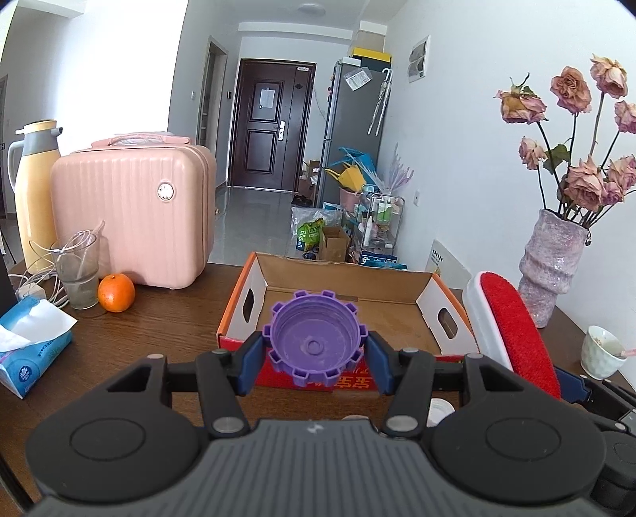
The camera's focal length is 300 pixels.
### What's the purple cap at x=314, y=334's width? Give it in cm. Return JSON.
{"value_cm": 4.7}

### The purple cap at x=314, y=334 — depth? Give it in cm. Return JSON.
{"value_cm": 15.4}

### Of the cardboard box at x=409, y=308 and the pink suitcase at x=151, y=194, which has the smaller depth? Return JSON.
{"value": "pink suitcase"}

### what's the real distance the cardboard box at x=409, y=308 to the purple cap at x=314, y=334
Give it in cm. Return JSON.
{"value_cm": 41.4}

